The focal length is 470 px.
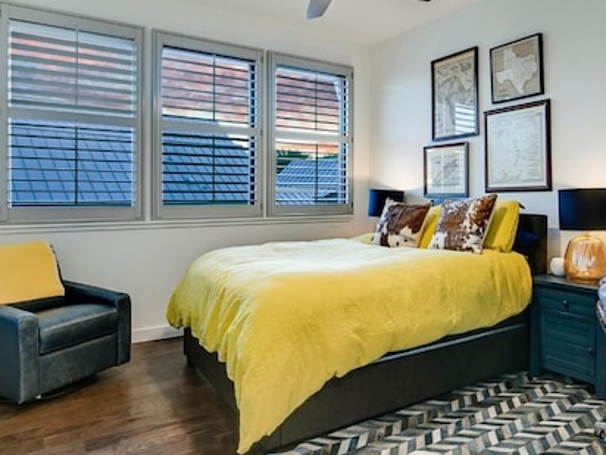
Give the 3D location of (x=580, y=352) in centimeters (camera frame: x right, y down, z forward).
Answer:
(167, 75, 276)

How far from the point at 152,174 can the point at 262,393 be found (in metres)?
2.56

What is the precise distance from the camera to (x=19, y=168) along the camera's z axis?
12.0ft

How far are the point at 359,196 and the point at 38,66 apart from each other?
10.3 ft

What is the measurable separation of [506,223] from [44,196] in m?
3.38

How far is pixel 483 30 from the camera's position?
3800mm

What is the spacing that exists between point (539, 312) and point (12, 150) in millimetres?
3875

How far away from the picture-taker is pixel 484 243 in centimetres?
315

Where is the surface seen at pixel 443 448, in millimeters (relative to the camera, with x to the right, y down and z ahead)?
(671, 1040, 2252)

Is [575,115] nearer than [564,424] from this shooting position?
No

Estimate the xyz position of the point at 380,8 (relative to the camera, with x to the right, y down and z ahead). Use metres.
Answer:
(0.69, -1.95, 4.04)

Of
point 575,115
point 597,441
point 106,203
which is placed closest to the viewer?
point 597,441

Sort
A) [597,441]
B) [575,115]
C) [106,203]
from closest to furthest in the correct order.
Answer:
[597,441] → [575,115] → [106,203]

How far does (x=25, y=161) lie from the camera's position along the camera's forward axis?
3676 millimetres

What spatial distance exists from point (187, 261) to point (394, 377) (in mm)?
2328

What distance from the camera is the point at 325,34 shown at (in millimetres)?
4761

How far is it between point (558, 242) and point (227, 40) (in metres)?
3.29

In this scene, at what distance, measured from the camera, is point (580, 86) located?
10.3 ft

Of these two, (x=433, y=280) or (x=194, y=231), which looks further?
(x=194, y=231)

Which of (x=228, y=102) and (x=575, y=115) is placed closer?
(x=575, y=115)

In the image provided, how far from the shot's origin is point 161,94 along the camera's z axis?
4053mm

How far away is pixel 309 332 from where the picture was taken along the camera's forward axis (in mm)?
2194

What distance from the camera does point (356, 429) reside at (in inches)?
97.3
